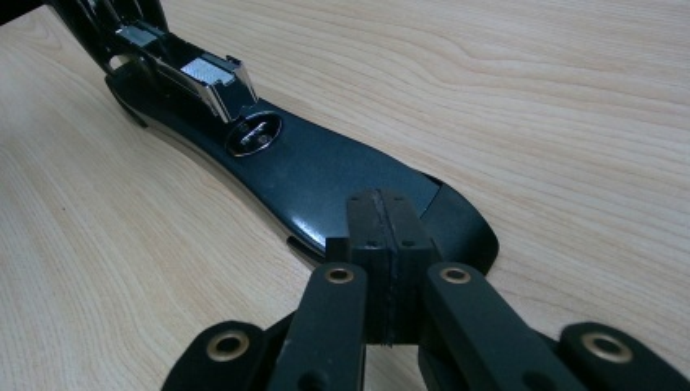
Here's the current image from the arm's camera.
Between the spot at x=406, y=243 and the spot at x=34, y=274, which is nearer the lens? The spot at x=406, y=243.
What's the range from the camera to the spot at x=572, y=109, in millimetres? 153 millimetres.
Who's closer to the camera, the spot at x=576, y=95 or the spot at x=134, y=145? The spot at x=576, y=95.
How far back from the lens is the spot at x=77, y=18, in millimetres? 177 millimetres.
How far is it from the spot at x=664, y=222 over to the spot at x=572, y=109, in millimetres? 59 millimetres.
